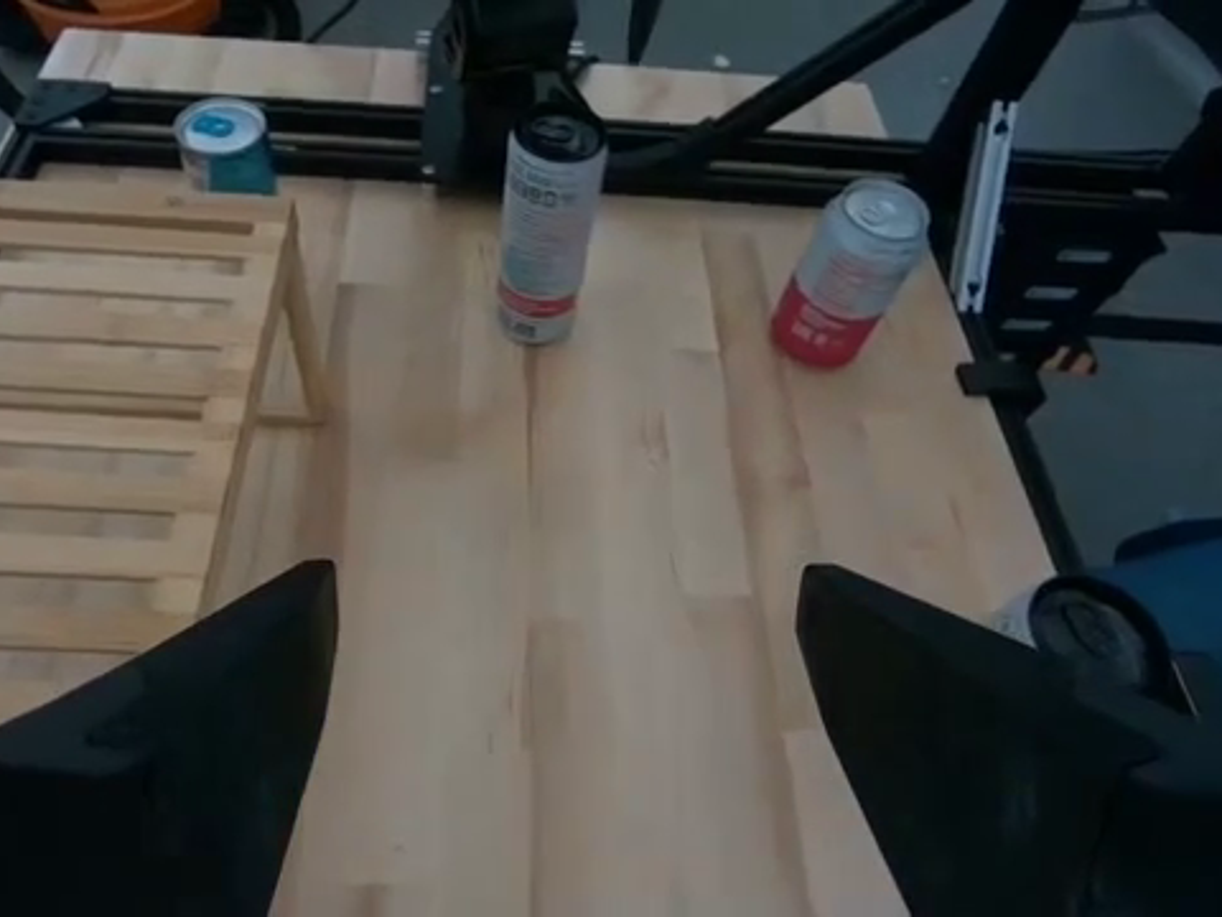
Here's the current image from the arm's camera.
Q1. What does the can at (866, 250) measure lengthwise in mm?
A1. 126

